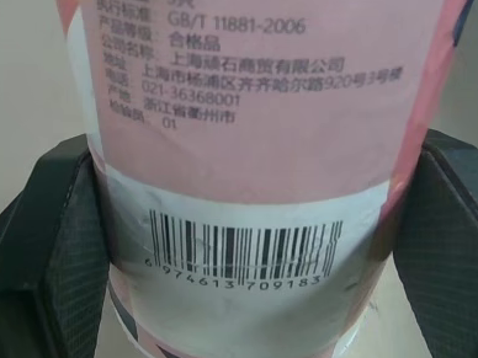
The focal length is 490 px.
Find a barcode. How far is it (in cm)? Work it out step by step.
Location: (196, 247)
Endpoints: (152, 244), (334, 254)
Size in pixels = √((334 − 152)² + (254 − 244)²) = 182 px
Real size ≈ 2.6 cm
Depth = focal length × real size ÷ size in pixels = 490 × 2.6 ÷ 182 = 7.0 cm
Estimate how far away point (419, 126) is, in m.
0.062
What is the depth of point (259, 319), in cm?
7.3
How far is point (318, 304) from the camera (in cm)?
7.4
